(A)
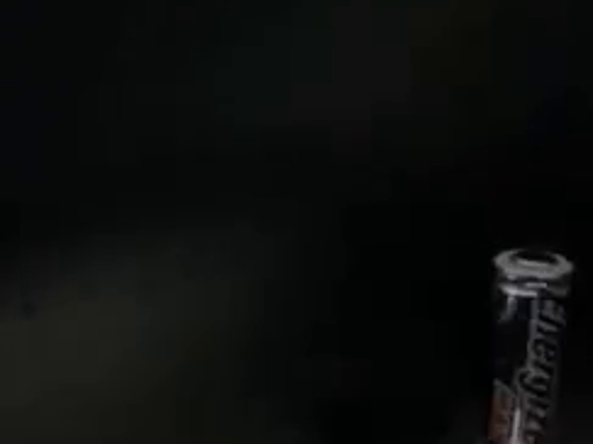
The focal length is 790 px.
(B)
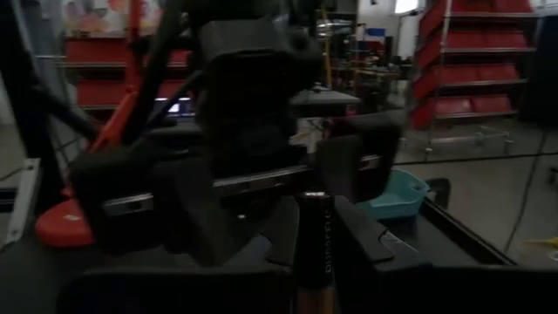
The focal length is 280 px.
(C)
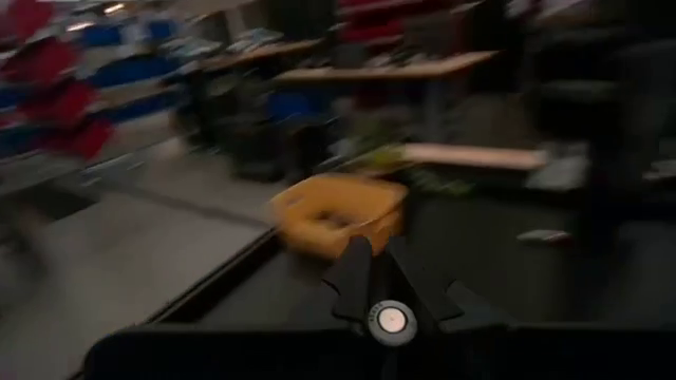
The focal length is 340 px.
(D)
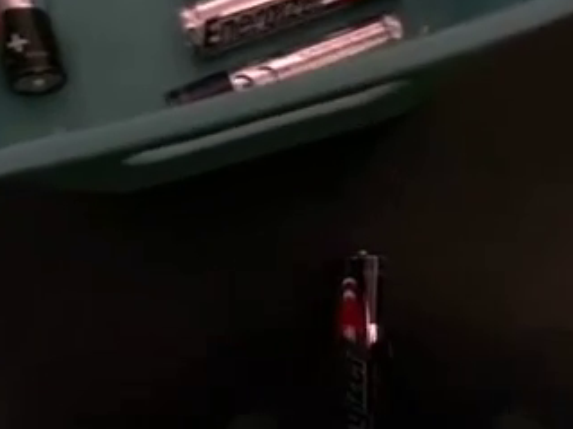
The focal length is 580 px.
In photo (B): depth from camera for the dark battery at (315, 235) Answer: 9.5cm.
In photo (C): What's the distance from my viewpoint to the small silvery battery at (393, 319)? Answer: 8.0cm.
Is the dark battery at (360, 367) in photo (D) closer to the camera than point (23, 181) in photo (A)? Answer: Yes.
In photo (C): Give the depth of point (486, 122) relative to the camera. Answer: 298.0cm.
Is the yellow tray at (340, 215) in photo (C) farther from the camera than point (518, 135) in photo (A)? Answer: Yes.
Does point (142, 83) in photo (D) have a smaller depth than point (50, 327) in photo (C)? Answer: Yes.
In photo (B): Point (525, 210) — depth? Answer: 212.8cm.
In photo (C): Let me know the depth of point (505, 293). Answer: 32.7cm.
